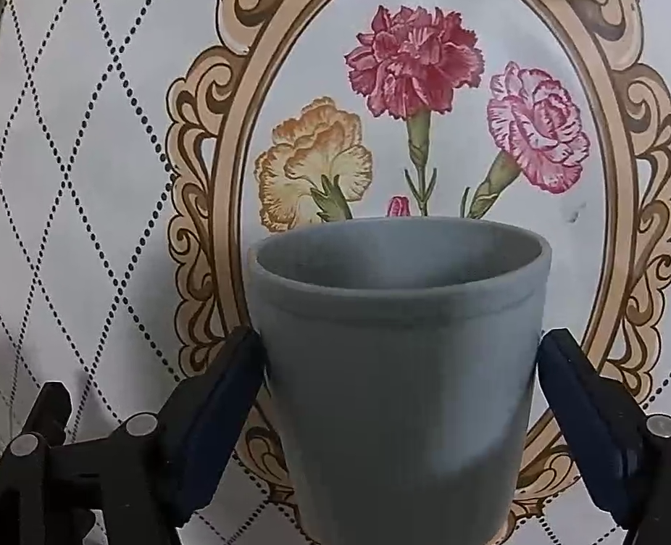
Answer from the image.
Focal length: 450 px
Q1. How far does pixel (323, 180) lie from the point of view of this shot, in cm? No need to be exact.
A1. The depth is 16 cm.

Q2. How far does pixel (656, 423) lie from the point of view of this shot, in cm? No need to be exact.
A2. The depth is 7 cm.

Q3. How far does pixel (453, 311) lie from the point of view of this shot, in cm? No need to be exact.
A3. The depth is 8 cm.

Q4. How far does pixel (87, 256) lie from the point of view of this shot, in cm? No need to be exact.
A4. The depth is 20 cm.

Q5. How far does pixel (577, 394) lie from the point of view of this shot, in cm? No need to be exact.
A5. The depth is 8 cm.

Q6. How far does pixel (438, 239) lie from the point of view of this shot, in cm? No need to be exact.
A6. The depth is 14 cm.

